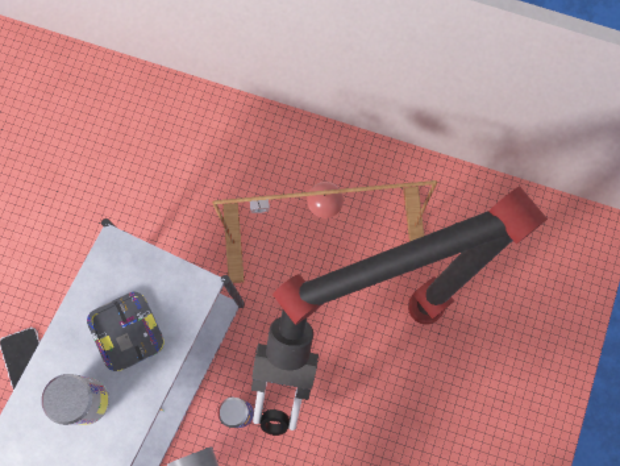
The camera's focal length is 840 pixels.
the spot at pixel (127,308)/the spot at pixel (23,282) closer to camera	The spot at pixel (127,308)
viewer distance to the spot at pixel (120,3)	5.0 feet
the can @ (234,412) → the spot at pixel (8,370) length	1.5 feet
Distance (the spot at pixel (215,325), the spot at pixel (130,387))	1.0 feet
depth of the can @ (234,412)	4.8 feet
